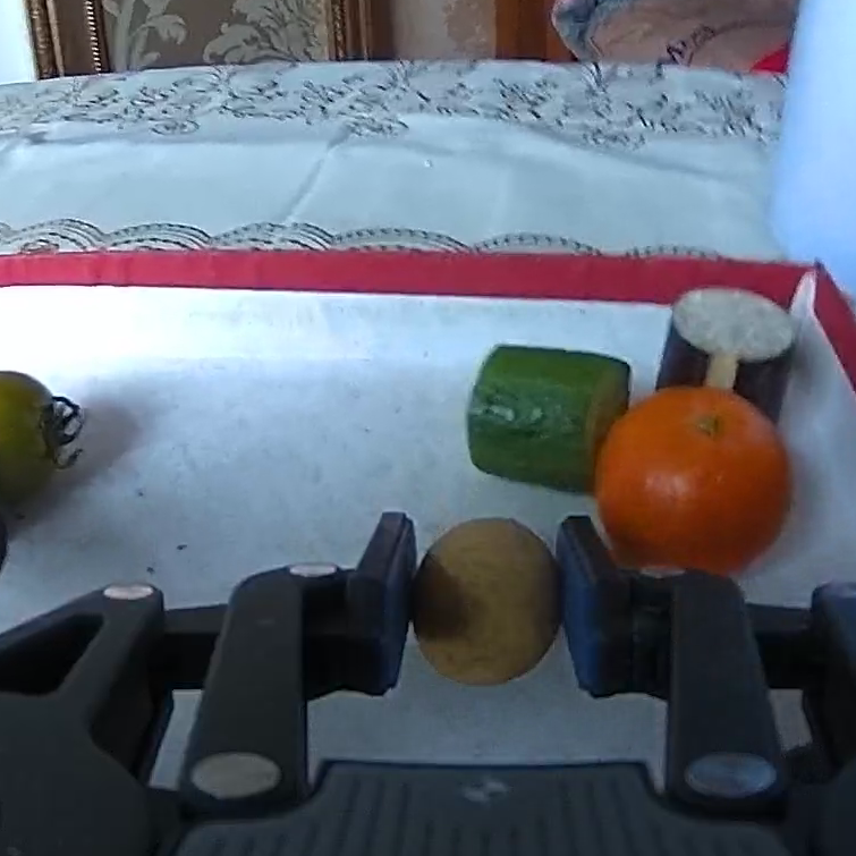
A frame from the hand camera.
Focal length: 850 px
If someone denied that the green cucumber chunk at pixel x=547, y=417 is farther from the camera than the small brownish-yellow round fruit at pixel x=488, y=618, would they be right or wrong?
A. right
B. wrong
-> B. wrong
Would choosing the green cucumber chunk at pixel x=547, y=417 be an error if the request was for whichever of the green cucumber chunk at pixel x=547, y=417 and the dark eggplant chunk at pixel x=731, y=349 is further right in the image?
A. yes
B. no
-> A. yes
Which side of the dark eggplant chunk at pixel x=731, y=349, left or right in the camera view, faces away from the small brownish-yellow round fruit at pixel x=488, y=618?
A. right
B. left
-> A. right
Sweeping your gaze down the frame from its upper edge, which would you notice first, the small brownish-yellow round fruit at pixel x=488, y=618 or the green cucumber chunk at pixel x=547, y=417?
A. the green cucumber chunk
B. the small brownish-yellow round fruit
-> A. the green cucumber chunk
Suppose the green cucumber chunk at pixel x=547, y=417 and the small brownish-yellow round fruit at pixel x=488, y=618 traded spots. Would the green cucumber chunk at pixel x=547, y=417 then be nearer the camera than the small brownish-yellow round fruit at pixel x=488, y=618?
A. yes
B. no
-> A. yes
